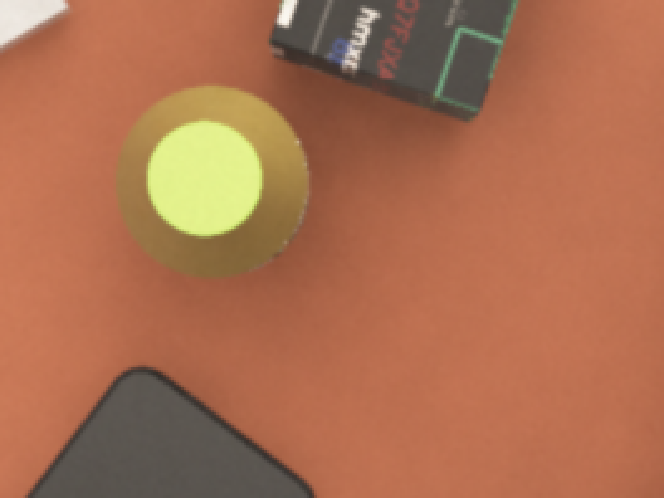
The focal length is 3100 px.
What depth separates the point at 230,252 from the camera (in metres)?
0.859

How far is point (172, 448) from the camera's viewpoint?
97.2cm

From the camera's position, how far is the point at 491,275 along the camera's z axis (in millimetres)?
980

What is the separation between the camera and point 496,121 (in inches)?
38.56

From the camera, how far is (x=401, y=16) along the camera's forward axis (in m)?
0.903
